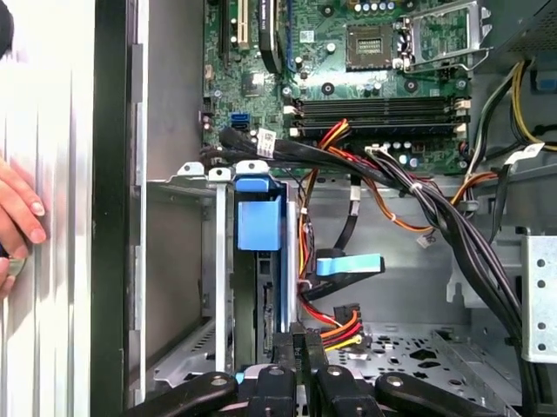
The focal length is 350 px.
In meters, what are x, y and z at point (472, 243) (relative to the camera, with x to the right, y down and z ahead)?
(0.127, 0.021, 0.222)

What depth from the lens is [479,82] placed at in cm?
31.3

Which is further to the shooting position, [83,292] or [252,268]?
[83,292]

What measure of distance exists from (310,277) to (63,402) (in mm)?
312

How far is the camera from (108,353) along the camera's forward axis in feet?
0.577

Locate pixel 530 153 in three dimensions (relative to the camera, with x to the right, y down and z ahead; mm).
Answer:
(164, -38, 221)

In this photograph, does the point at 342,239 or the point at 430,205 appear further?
the point at 342,239

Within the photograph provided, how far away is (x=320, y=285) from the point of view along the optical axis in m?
0.223

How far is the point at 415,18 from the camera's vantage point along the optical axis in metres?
0.306

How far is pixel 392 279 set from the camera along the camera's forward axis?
327mm

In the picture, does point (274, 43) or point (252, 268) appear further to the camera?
point (274, 43)

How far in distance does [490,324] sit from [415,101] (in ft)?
0.648

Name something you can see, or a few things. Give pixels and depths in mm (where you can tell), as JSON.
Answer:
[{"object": "blue-ended cable", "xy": [350, 263]}, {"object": "disk", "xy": [259, 221], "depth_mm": 184}, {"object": "motherboard", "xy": [348, 87], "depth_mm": 318}]

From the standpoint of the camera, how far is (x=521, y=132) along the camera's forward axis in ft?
0.905

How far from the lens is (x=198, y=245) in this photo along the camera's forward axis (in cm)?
33.6

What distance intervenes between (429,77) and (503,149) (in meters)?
0.093

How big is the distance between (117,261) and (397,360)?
217mm

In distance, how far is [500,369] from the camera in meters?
0.246
